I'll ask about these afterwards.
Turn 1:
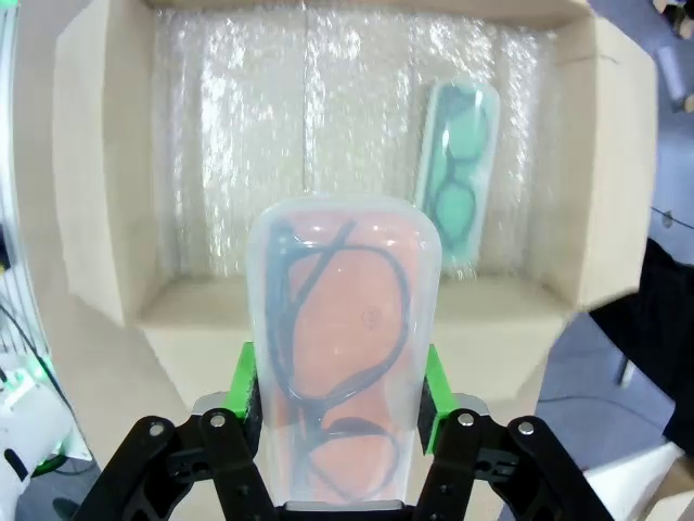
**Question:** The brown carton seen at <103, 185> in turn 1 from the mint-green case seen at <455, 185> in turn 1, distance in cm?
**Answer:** 27.0

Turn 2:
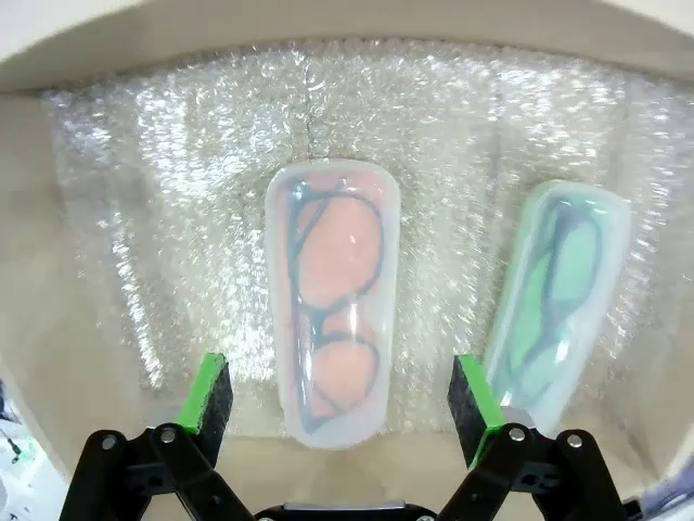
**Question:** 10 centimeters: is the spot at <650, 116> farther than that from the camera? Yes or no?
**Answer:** Yes

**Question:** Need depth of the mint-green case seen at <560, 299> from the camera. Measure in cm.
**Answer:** 18.7

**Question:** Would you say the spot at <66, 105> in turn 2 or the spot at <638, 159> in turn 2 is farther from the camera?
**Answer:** spot at <638, 159> in turn 2

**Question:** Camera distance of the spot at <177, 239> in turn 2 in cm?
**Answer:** 19.6

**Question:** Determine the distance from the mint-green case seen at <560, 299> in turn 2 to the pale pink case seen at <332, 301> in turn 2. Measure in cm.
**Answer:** 12.3

